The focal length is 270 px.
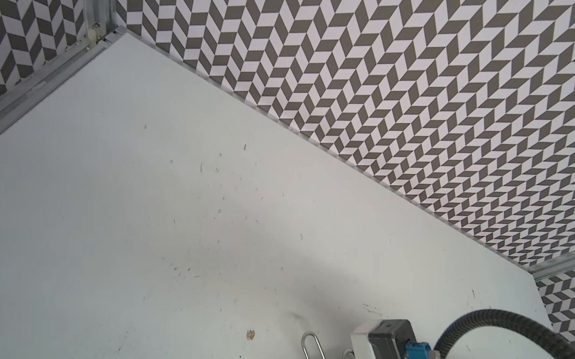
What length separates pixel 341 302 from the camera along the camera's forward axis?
0.391 m

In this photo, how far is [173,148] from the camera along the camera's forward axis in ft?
1.356

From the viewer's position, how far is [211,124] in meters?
0.477

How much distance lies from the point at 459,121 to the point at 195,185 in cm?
49.0

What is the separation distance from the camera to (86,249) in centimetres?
28.7

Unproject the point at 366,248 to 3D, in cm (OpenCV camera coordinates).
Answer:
(14.4, 11.9, 48.0)

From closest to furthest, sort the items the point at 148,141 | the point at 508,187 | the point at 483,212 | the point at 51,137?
1. the point at 51,137
2. the point at 148,141
3. the point at 508,187
4. the point at 483,212

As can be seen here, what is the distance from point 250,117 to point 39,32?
30.6 centimetres

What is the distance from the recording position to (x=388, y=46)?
480mm

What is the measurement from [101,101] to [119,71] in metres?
0.068

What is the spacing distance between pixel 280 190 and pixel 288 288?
0.157 m

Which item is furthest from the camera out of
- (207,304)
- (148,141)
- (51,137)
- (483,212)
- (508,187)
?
(483,212)

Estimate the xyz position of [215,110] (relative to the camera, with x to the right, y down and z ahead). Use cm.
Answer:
(-12.1, -10.5, 50.1)

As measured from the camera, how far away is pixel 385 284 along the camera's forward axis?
453mm

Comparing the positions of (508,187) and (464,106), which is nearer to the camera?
(464,106)

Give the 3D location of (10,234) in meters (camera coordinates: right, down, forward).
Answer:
(-0.266, 0.051, 0.268)

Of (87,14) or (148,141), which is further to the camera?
(87,14)

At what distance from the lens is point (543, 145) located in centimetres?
53.3

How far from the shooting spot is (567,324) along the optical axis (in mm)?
654

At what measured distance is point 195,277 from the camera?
31.8 centimetres

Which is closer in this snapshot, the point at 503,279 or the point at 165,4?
the point at 165,4

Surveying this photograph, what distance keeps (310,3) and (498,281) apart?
694 millimetres

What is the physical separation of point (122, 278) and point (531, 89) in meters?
0.664
